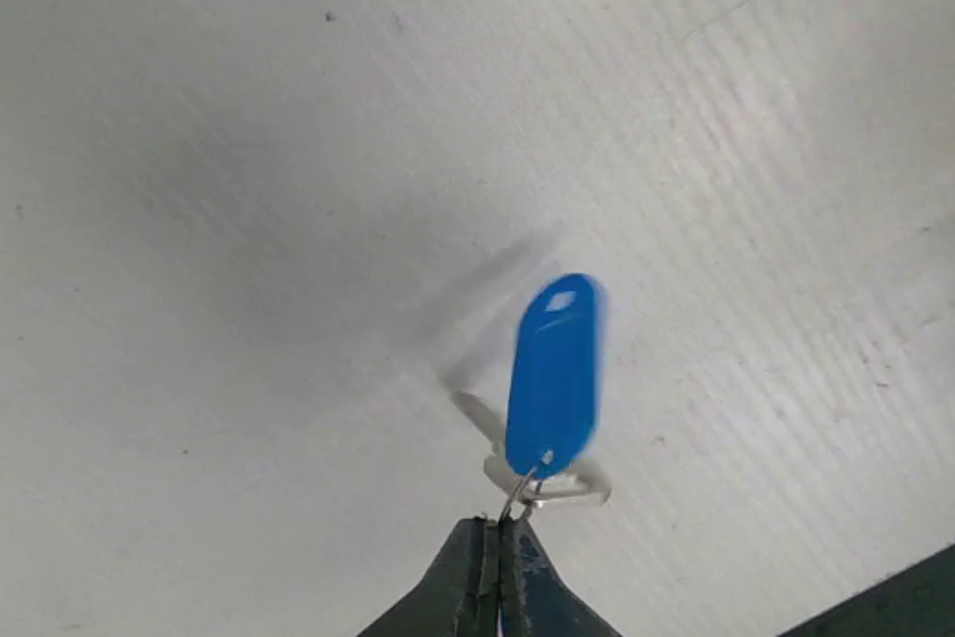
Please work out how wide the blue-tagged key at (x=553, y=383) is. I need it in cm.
Approx. 1.8 centimetres.
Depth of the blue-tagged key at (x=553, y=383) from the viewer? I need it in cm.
Approx. 16.1 centimetres.
